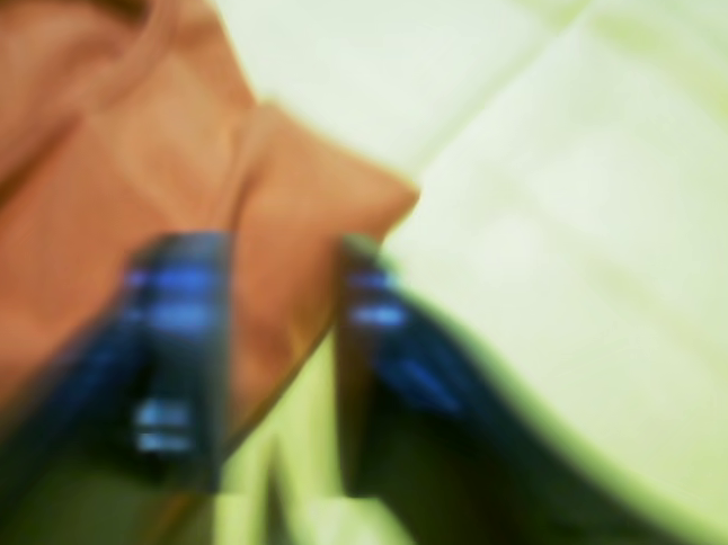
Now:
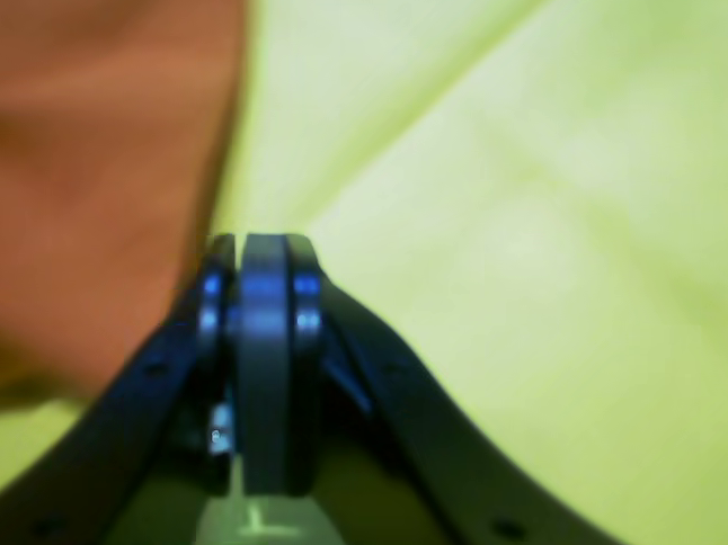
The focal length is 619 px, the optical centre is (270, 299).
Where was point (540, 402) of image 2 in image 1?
[524, 350]
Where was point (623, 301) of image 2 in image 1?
[576, 283]
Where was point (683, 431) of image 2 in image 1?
[617, 371]
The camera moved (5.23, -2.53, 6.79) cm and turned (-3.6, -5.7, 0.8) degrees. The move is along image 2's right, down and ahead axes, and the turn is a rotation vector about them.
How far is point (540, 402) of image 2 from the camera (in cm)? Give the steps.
Match in image 1: (524, 350)
Lens distortion: small
Without the rotation = (524, 350) rotated by (3.6, 5.7, -0.8) degrees = (599, 308)
Parallax in y = 308 - 402 = -94 px
Pixels from centre = 308 - 299 = 9 px
Depth = (focal length * move down - pixels from centre * move ahead) / parallax = (619 * (-2.53) - 9 * 6.79) / (-94) = (-1566.07 - 61.11) / (-94) = -1627.18 / (-94) = 17.3 cm
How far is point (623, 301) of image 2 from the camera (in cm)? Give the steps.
Match in image 1: (576, 283)
Lens distortion: small
Without the rotation = (576, 283) rotated by (3.6, 5.7, -0.8) degrees = (658, 237)
Parallax in y = 237 - 301 = -64 px
Pixels from centre = 237 - 299 = -62 px
Depth = (focal length * move down - pixels from centre * move ahead) / parallax = (619 * (-2.53) - (-62) * 6.79) / (-64) = (-1566.07 - (-420.98)) / (-64) = -1145.09 / (-64) = 17.9 cm
